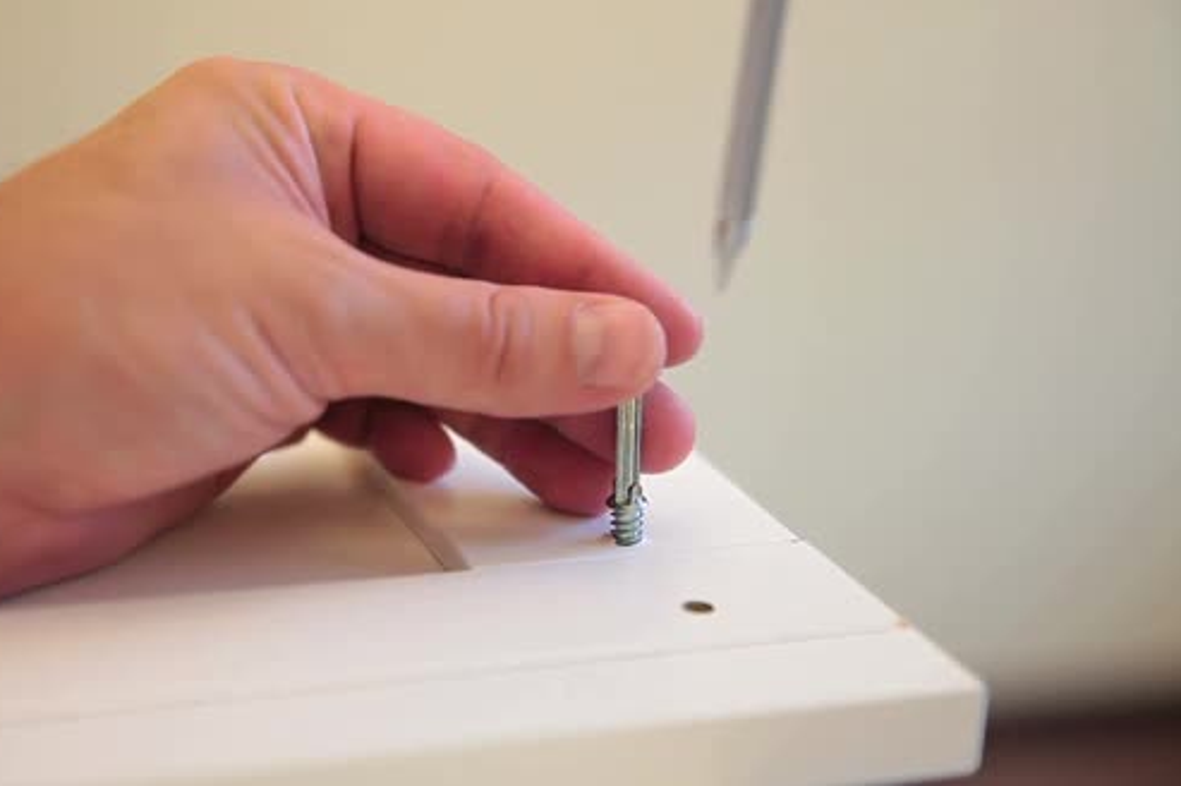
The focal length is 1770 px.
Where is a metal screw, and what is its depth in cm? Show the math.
Position in the image: (628, 475)
Edges: (626, 545), (628, 401)
Size in the image = sqrt((628 - 626)**2 + (545 - 401)**2) = 144 px
True size ~ 2.6 cm
Distance from the camera = focal length * true size / size in the image = 1770 * 2.6 / 144 = 32.0 cm
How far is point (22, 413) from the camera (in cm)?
28.9
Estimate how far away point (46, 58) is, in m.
0.434
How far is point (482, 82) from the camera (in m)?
0.464
